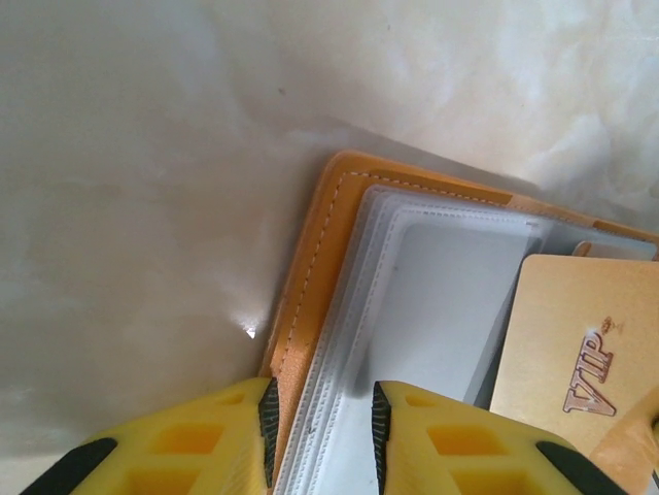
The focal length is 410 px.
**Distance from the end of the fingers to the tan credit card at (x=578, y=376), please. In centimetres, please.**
7.6 cm

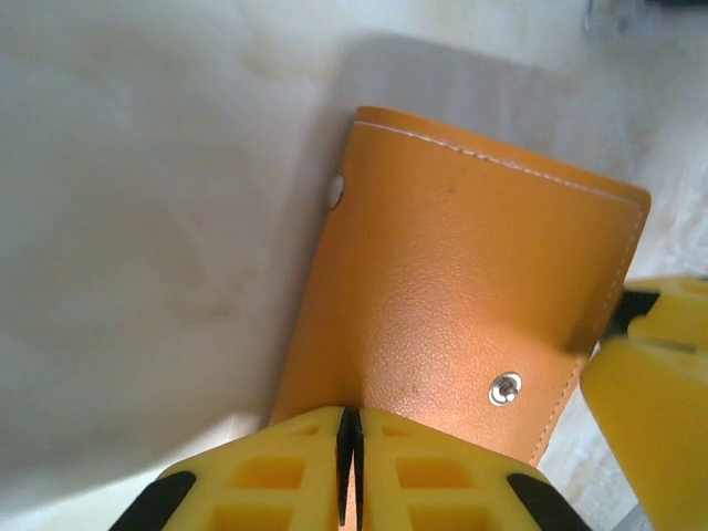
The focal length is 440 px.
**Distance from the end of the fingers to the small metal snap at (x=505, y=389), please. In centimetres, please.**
3.6 cm

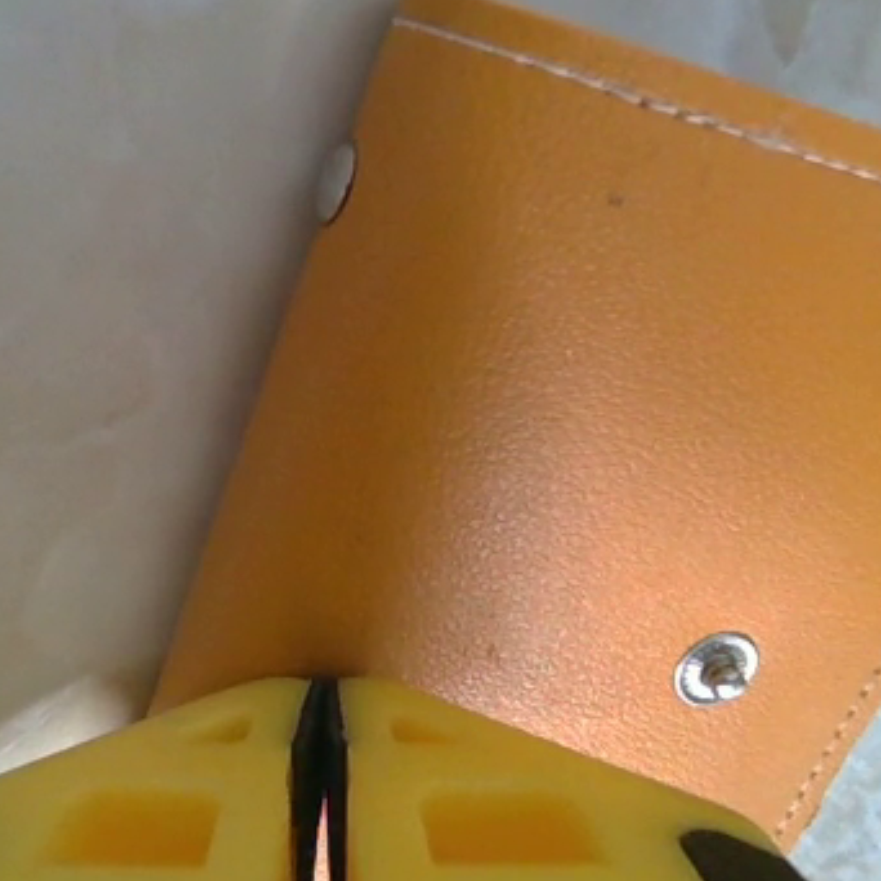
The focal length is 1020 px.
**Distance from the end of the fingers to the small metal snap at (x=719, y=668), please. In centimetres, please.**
4.0 cm

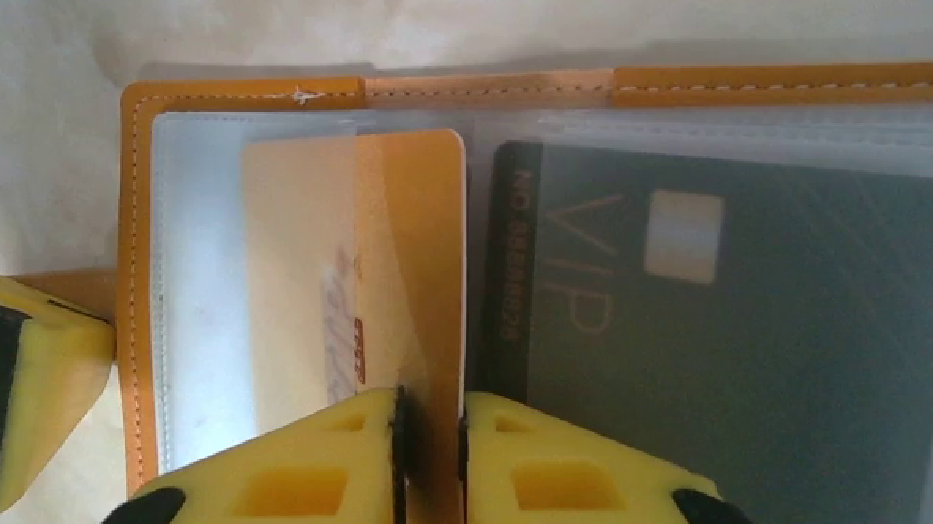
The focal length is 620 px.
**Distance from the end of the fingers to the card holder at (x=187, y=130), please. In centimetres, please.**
7.7 cm

